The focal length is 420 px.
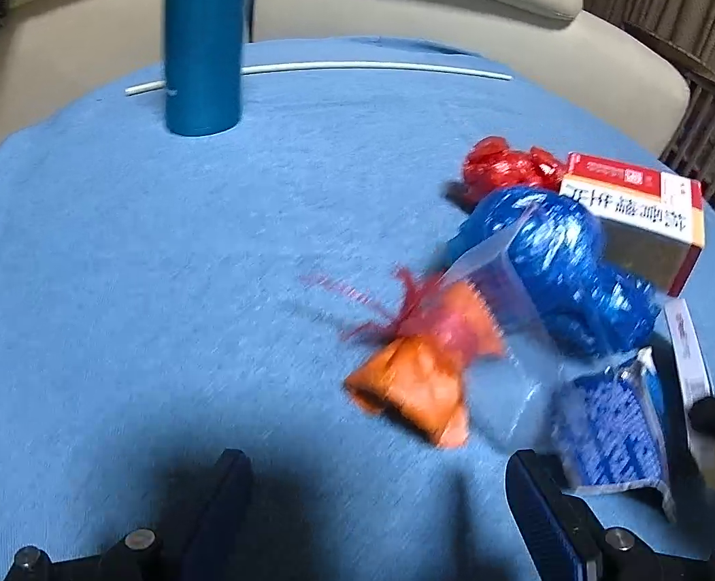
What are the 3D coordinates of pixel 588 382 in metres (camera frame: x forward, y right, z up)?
(0.157, 0.099, -0.037)

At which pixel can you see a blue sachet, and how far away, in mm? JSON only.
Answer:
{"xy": [609, 438], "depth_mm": 132}

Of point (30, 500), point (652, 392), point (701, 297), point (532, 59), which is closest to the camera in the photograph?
point (30, 500)

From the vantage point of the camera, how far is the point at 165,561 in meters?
0.060

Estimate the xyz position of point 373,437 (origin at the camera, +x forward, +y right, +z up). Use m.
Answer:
(0.143, 0.005, -0.052)

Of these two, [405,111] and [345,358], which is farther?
[405,111]

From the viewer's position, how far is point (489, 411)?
15.4 centimetres

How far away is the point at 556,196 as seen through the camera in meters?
0.171

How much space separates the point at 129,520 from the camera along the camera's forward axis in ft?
0.350

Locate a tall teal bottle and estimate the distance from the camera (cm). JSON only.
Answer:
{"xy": [207, 16], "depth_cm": 23.4}

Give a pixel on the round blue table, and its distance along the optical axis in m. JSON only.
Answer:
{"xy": [105, 288], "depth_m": 0.173}

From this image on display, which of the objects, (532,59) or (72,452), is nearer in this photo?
(72,452)

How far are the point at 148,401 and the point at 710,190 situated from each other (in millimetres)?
2245

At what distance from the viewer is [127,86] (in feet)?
1.206

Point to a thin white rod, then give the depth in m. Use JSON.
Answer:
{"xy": [377, 65], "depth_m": 0.477}

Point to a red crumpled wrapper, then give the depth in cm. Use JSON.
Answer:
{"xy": [500, 169], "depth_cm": 23.6}

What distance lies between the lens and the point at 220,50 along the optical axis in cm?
25.9

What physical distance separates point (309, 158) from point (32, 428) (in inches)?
9.11

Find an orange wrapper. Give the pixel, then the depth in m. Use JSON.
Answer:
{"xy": [418, 384], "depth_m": 0.139}

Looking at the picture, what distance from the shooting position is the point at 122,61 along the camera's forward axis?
0.569m

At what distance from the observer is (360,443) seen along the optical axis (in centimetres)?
14.0

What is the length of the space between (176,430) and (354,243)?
0.421 feet

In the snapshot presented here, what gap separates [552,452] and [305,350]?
108mm
